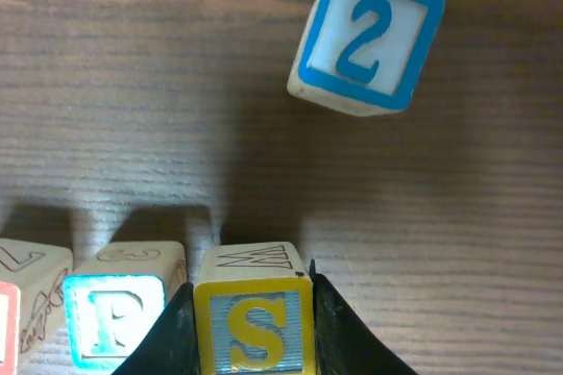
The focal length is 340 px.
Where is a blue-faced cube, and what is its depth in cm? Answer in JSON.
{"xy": [367, 40], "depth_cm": 8.3}
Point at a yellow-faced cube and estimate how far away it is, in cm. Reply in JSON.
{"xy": [253, 288], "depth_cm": 8.3}
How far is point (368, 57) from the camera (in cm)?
8.4
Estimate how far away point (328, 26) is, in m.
0.083
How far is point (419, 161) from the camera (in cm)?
11.7
